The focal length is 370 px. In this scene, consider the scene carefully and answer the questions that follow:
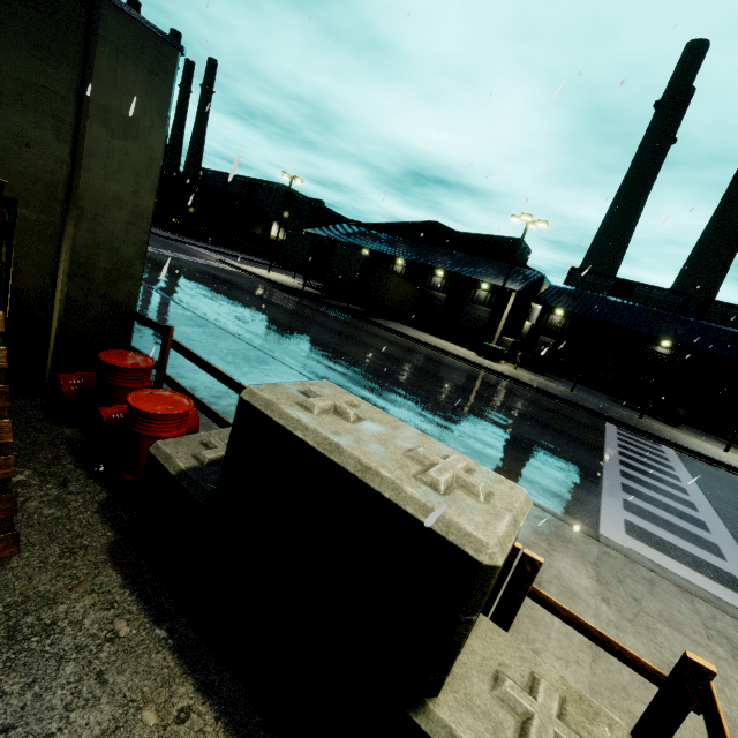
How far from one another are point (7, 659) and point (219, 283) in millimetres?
22334

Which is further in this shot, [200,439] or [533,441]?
[533,441]

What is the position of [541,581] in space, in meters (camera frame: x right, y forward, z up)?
(2.13, 4.57, -2.63)

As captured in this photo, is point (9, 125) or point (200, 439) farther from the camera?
point (9, 125)

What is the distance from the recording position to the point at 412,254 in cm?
3528

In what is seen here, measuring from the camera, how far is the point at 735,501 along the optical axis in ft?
39.7

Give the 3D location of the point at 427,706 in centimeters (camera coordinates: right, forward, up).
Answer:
(31, 195, -178)

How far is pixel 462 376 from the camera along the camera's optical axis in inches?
717

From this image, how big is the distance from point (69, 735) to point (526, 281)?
33367mm

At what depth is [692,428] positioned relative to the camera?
27.2 meters

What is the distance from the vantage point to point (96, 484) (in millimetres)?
3984

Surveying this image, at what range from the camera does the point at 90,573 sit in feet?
10.0

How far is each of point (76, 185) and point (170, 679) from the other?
5516 mm

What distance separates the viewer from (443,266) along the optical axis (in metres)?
32.5

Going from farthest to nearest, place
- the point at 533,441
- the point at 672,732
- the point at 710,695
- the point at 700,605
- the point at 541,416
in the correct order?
the point at 541,416, the point at 533,441, the point at 700,605, the point at 672,732, the point at 710,695

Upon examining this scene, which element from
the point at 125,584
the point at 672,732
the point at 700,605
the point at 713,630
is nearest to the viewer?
the point at 672,732

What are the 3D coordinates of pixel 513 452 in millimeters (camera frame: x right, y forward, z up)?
(3812, 9719, -2202)

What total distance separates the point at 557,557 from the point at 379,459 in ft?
14.7

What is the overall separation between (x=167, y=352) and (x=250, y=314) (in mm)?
11374

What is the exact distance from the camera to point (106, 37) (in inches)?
173

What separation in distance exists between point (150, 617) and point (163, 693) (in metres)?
0.58

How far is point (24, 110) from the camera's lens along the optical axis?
4.25m

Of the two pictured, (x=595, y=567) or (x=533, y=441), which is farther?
(x=533, y=441)
